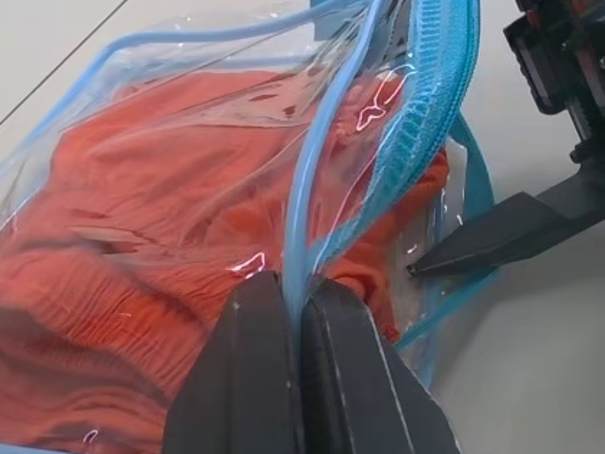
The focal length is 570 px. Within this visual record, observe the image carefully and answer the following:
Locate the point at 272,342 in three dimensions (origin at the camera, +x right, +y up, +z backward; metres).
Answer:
(-0.004, -0.014, -0.070)

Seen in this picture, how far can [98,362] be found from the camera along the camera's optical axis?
13.7 centimetres

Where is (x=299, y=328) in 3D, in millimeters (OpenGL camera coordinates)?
(-1, -14, -80)

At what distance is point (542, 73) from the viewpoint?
0.187m

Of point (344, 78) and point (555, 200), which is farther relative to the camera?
point (555, 200)

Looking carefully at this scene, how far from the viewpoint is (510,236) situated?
17.9 cm

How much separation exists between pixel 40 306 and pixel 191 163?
0.058 meters

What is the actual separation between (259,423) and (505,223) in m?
0.142

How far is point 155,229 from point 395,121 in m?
0.071

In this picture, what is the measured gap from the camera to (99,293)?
14.2cm

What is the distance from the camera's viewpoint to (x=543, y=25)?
179 mm

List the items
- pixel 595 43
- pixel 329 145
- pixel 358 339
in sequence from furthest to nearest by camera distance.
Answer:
pixel 595 43
pixel 329 145
pixel 358 339

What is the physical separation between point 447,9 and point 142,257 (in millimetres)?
93

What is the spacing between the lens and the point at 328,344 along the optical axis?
0.236 ft

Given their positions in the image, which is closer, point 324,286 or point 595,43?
point 324,286

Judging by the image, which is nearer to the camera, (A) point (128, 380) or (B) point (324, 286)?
(B) point (324, 286)

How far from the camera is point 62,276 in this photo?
14.6 cm

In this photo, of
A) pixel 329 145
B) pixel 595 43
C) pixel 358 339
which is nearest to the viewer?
pixel 358 339

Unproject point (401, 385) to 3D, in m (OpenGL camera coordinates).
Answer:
(0.012, -0.019, -0.068)

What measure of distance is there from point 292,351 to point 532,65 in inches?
6.15

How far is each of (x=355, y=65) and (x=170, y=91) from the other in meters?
0.099

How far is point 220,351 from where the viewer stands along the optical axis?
0.226 feet

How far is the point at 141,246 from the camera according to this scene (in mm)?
146
